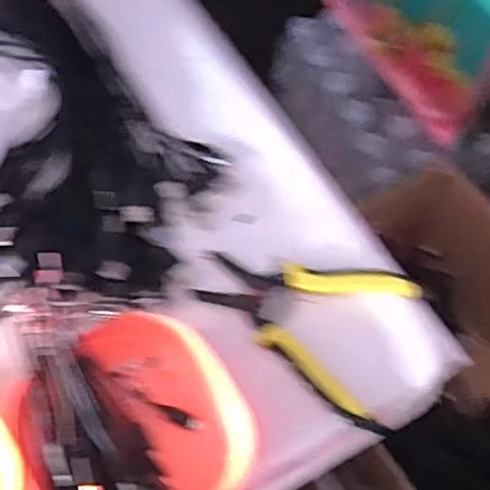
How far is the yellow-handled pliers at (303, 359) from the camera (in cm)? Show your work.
Edge pixels: (209, 252), (390, 431)
Physical size parallel to the image plane ≈ 18.4 cm
Apparent size = √((390 - 209)² + (431 - 252)²) = 255 px
Focal length ≈ 630 px
Depth = focal length × physical size / apparent size = 630 × 18.4 / 255 = 45.5 cm
